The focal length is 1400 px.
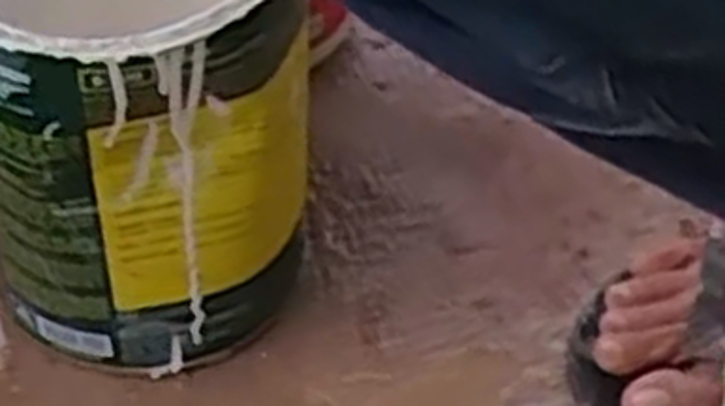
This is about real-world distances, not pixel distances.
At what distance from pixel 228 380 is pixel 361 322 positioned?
72 mm

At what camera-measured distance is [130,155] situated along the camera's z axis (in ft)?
1.835

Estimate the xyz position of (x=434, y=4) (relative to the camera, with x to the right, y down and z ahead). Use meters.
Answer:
(0.018, -0.049, 0.350)

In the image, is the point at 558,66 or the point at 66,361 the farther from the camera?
the point at 66,361

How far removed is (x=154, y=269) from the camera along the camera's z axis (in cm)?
60.6

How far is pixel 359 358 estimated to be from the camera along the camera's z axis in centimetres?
66.4

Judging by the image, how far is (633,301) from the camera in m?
0.665

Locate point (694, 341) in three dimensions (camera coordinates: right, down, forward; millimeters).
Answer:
(148, 62, 637)

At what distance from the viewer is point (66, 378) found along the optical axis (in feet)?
2.147

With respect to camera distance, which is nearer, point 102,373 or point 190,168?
point 190,168

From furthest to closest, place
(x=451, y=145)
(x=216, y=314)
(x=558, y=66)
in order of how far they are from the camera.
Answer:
1. (x=451, y=145)
2. (x=216, y=314)
3. (x=558, y=66)

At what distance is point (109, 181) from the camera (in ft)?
1.861

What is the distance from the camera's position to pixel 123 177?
22.30 inches

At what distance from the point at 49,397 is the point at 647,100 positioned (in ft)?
1.163

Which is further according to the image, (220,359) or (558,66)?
(220,359)

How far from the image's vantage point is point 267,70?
0.553 metres

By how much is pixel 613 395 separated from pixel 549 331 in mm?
51

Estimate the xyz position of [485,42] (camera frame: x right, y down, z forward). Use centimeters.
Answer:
(3.1, -4.1, 36.1)

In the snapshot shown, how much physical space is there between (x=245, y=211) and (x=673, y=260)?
0.702 ft

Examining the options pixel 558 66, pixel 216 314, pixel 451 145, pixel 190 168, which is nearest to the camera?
pixel 558 66

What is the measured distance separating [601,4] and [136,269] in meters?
0.306

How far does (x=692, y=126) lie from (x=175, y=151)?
0.706 feet

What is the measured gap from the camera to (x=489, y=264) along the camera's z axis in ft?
2.323
